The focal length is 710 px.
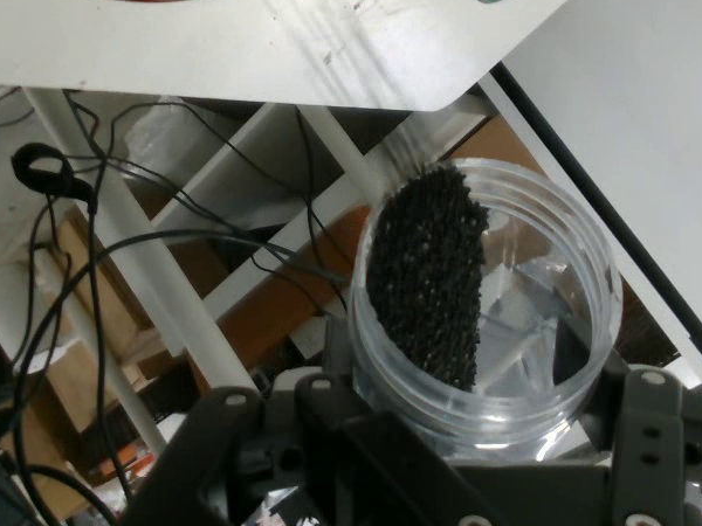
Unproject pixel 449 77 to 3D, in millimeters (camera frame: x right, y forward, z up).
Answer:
(89, 643, 168)

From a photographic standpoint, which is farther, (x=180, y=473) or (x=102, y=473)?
(x=102, y=473)

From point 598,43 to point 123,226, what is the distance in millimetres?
654

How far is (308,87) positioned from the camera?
481mm

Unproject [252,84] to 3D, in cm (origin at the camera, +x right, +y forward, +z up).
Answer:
(-6.0, 43.3, 10.9)

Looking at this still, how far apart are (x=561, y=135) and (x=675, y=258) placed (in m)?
0.231

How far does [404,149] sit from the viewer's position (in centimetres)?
114.9

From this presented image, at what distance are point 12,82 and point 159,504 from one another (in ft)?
0.843

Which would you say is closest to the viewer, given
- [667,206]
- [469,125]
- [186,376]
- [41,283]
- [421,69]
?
[421,69]

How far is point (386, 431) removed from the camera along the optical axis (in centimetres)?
11.5

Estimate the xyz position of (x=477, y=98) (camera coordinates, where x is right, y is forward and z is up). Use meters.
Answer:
(0.219, 1.228, 0.285)

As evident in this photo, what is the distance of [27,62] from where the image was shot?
11.83 inches

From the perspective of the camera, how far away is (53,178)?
23.53 inches

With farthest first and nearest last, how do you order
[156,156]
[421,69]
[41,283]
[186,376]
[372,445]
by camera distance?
[186,376] → [41,283] → [156,156] → [421,69] → [372,445]

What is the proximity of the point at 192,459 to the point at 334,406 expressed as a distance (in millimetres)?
29

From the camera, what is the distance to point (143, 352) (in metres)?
1.756

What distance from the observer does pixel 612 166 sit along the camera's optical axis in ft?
3.228

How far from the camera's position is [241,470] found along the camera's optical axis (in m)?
0.132

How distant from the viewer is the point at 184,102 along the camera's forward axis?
4.731ft

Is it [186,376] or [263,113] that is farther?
[186,376]

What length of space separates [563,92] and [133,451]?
141.7 cm

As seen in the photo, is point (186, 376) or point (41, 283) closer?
point (41, 283)
